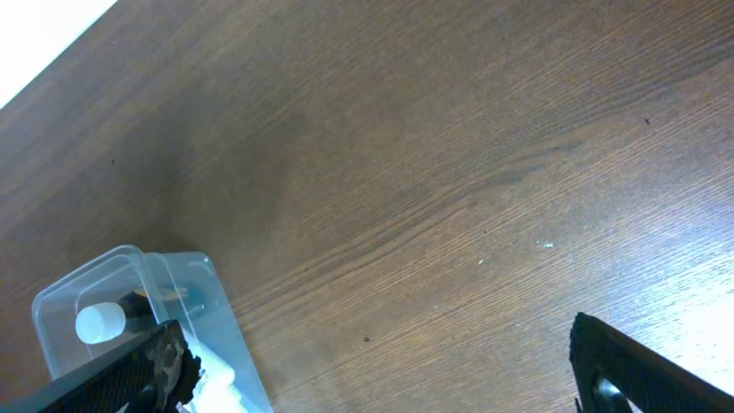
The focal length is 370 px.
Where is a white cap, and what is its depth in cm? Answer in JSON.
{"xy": [100, 319], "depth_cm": 29.1}
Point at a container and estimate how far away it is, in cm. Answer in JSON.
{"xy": [174, 277], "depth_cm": 33.3}
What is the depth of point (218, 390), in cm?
35.6
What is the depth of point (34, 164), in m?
0.473
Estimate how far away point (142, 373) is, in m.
0.073
